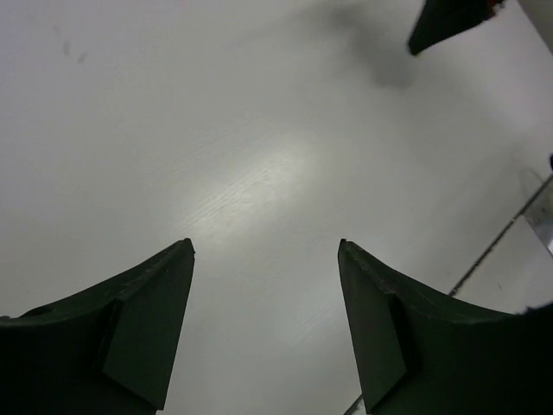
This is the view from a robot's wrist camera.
1. Depth estimate for point [377, 253], please. A rough figure will do.
41 cm
2. From the camera, how far is point [25, 277]? A rough figure will do.
29 cm
3. Camera-to-point [311, 179] range? A rough figure will do.
41 cm
4. How far off is point [346, 51] from whoever took this picture? A rough figure will do.
47 cm
